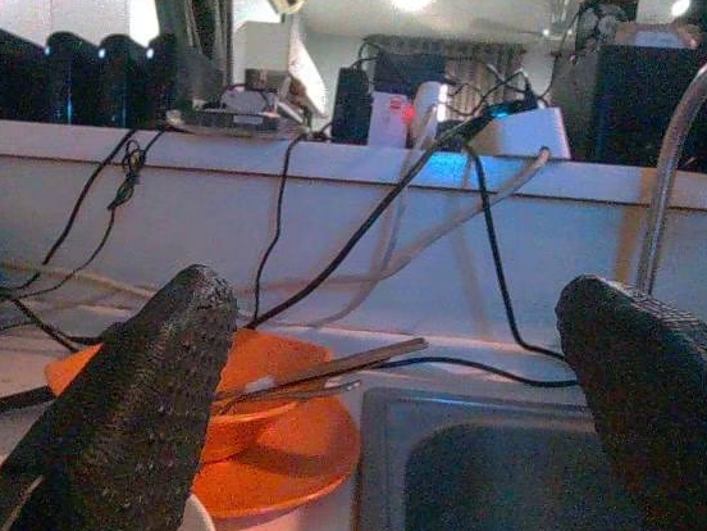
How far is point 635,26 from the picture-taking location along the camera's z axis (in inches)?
23.91

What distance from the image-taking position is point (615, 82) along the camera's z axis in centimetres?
58.8

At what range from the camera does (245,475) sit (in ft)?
1.131

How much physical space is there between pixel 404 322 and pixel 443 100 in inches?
9.21

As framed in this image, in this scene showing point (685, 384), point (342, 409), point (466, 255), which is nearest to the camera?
point (685, 384)

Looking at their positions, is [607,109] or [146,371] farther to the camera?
[607,109]

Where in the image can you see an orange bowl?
(254, 381)

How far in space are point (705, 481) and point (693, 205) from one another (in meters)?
0.527

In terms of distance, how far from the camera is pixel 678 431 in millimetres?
67

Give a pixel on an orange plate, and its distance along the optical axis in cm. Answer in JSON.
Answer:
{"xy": [300, 458], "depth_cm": 36.8}

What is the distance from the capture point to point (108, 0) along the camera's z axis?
1074mm

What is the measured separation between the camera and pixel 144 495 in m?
0.066

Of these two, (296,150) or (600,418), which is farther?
(296,150)

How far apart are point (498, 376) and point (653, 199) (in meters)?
0.228

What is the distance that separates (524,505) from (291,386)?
25.9cm

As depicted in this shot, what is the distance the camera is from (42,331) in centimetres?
55.2

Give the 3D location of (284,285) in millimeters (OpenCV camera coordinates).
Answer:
(-73, 21, 539)

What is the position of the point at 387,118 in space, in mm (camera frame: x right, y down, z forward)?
(36, -161, 564)

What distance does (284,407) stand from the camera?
0.340 m
